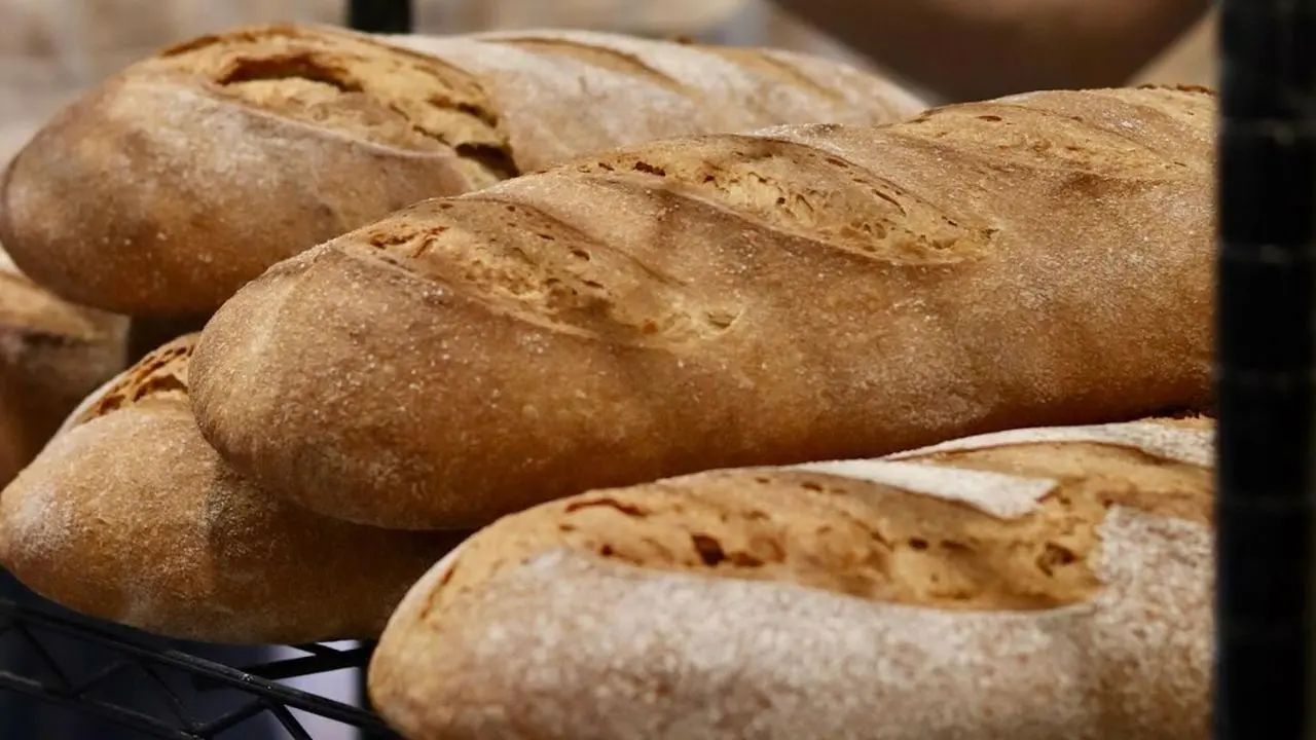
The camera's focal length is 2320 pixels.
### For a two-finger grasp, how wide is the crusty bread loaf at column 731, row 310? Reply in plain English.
The physical width of the crusty bread loaf at column 731, row 310 comes out to 89 millimetres.

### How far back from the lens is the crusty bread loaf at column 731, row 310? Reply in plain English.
The camera sees the crusty bread loaf at column 731, row 310 at a depth of 624 millimetres.

